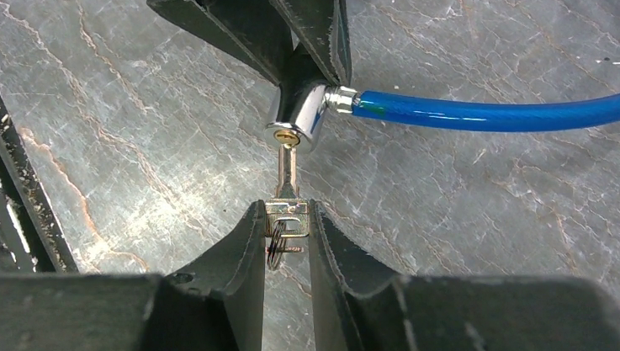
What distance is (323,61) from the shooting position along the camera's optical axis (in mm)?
150

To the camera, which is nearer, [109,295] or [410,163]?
[109,295]

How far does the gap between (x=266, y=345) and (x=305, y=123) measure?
10.8cm

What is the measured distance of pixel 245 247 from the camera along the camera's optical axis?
95 mm

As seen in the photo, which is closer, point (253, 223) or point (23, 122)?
point (253, 223)

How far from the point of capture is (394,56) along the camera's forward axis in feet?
0.77

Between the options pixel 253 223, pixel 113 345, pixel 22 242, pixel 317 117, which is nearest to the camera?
pixel 113 345

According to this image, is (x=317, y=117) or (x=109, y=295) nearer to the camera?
(x=109, y=295)

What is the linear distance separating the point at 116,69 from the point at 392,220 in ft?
0.64

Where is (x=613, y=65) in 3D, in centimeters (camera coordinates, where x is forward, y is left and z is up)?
(24.2, -19.6, 7.2)

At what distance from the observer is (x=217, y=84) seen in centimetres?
22.5

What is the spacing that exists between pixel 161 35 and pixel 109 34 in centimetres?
3.4

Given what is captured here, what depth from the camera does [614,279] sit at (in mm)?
214

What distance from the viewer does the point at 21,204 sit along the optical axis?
0.20 metres

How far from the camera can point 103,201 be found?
0.678 feet

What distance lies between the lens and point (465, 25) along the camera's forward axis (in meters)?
0.24

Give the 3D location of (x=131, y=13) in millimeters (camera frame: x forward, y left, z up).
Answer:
(232, 118, 108)

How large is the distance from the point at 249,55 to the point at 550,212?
19.5cm

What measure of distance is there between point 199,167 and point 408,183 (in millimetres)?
124

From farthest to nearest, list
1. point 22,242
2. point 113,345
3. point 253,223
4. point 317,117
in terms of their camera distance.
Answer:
point 22,242 → point 317,117 → point 253,223 → point 113,345

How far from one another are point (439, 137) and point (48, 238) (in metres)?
0.24

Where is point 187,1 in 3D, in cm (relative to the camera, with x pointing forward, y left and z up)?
(12.2, 4.3, 6.0)

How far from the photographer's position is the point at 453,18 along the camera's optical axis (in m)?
0.24
